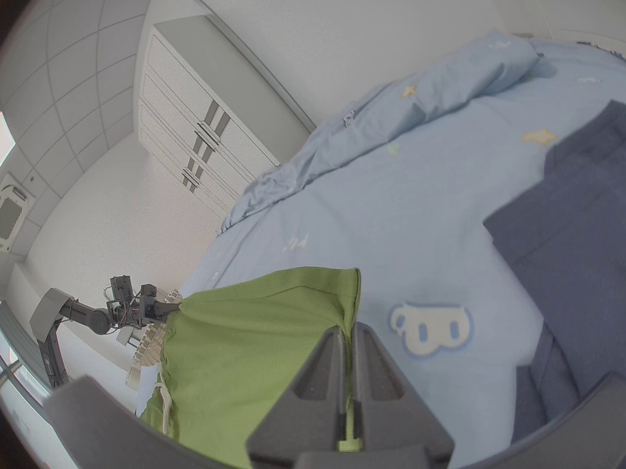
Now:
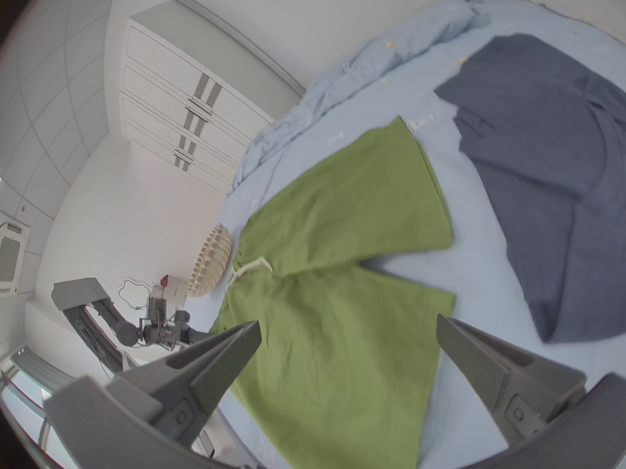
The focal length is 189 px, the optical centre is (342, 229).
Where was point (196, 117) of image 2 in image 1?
[204, 143]
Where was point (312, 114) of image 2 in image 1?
[297, 178]
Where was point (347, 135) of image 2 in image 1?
[309, 248]
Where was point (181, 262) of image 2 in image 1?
[173, 279]
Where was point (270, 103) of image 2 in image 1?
[279, 142]
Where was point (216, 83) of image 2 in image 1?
[224, 113]
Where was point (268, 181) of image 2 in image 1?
[233, 253]
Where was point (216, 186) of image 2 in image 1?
[219, 213]
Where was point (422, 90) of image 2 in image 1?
[454, 198]
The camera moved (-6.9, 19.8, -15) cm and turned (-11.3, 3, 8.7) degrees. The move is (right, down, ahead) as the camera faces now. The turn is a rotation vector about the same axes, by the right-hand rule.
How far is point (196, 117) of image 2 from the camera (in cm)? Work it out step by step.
Match in image 1: (204, 143)
Lens distortion: too large to triangulate
Depth: about 118.4 cm
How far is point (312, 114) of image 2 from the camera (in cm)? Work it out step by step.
Match in image 1: (297, 178)
Lens distortion: too large to triangulate
Depth: about 61.0 cm
